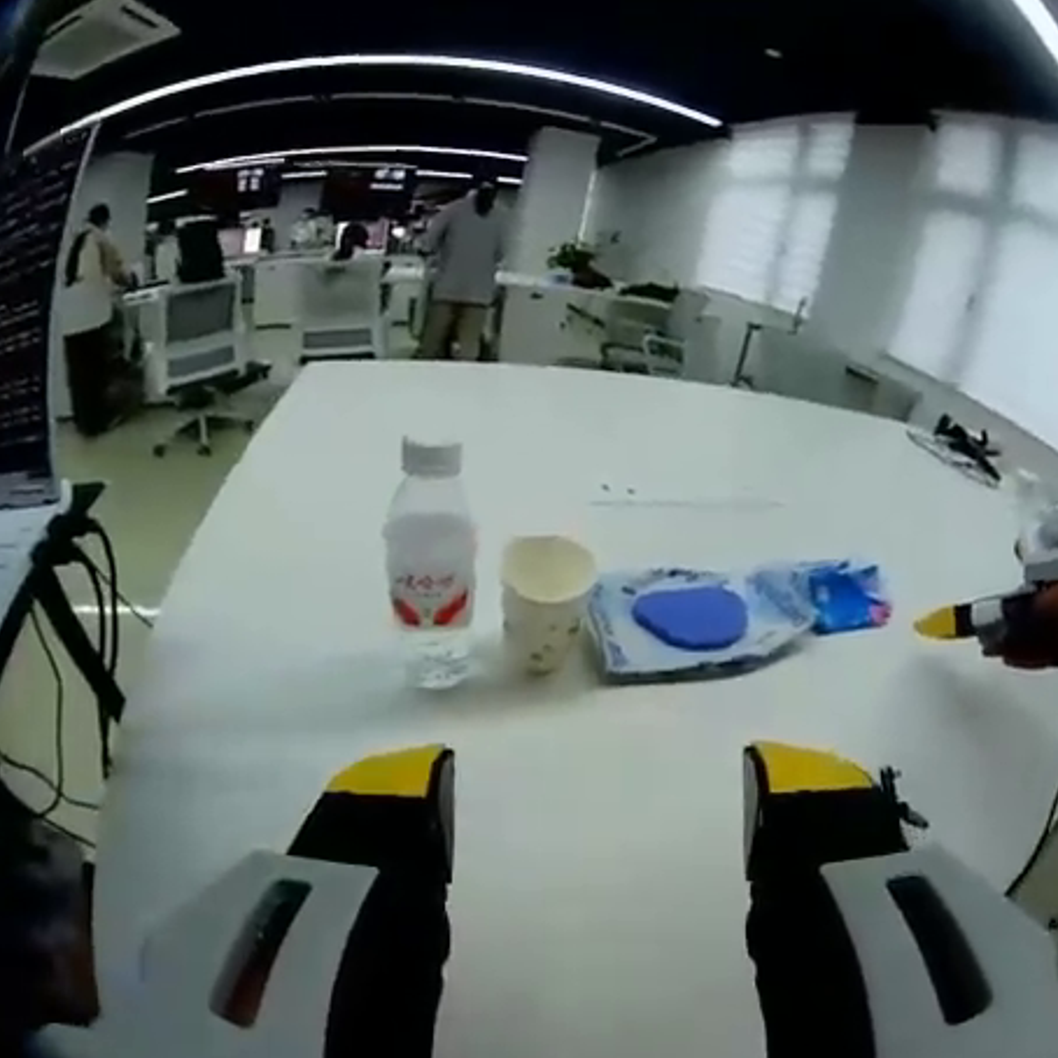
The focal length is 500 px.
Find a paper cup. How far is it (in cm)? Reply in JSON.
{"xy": [544, 600], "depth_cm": 30.7}
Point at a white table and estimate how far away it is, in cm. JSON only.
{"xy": [607, 910], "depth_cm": 21.7}
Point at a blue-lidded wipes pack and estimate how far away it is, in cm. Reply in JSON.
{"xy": [690, 621], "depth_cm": 42.1}
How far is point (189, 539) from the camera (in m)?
1.470
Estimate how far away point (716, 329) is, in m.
3.143
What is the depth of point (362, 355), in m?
2.260
